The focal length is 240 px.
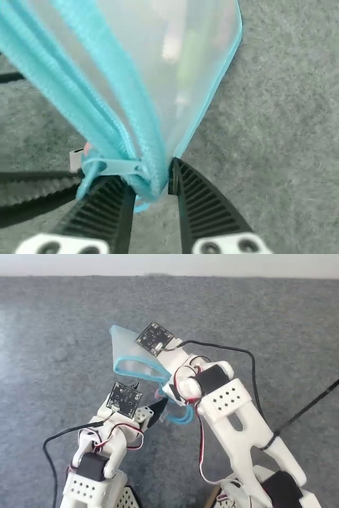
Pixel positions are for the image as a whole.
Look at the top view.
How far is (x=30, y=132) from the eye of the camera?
213 millimetres

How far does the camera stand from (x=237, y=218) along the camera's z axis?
3.40 inches

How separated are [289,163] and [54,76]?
238 millimetres

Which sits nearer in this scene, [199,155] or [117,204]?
[117,204]

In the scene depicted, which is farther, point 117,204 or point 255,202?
point 255,202

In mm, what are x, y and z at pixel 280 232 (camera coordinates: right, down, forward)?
(110, 108, 247)

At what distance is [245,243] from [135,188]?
0.170ft

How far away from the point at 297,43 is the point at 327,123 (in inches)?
3.55

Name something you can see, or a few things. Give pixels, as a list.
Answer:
- pouch (175, 63)

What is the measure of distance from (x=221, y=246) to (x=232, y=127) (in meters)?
0.176

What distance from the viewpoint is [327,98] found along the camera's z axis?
0.252 metres

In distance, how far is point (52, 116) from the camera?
0.708ft

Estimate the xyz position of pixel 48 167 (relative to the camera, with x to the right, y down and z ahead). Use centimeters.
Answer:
(-11.3, 3.7, 21.6)

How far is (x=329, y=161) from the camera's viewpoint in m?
0.254

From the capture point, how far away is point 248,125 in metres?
0.242

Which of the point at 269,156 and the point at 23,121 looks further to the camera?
the point at 269,156

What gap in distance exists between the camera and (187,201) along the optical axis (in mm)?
98

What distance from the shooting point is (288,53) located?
246 millimetres
